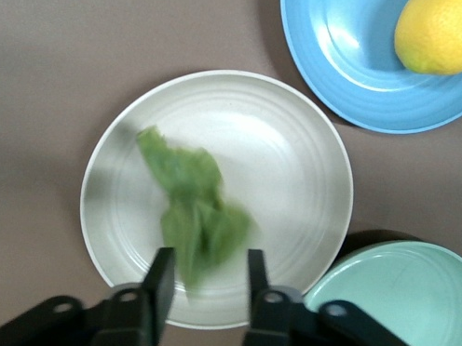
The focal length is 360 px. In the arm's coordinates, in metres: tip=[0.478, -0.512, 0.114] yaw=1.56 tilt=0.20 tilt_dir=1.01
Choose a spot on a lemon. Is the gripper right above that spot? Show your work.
Lemon: pixel (458, 17)
Spot straight below the gripper: (195, 210)
Gap right in the picture ≈ 0.166 m
Gap up in the picture ≈ 0.125 m
Picture right, in the arm's axes = (cos(yaw), sin(yaw)) = (cos(1.56), sin(1.56)) = (0.011, 1.000)
Picture up, in the arm's axes = (-sin(yaw), cos(yaw)) = (-1.000, 0.011)
Move = gap right × picture right + gap up × picture up = 0.166 × (0.011, 1.000) + 0.125 × (-1.000, 0.011) = (-0.123, 0.167) m
New position = tip + move = (0.478, -0.512) + (-0.123, 0.167) = (0.355, -0.345) m
Distance to move = √((-0.123)² + 0.167²) = 0.207 m
Lined up (within 0.02 m)? 0.207 ≥ 0.02, so no
